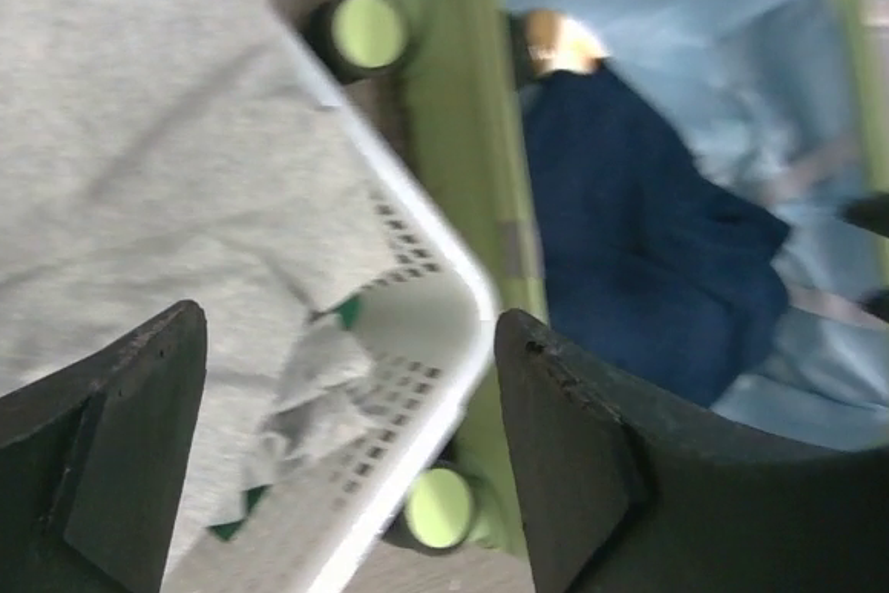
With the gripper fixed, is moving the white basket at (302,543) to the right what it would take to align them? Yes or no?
Yes

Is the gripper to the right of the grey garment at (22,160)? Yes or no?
Yes

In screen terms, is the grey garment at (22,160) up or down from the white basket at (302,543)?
Up

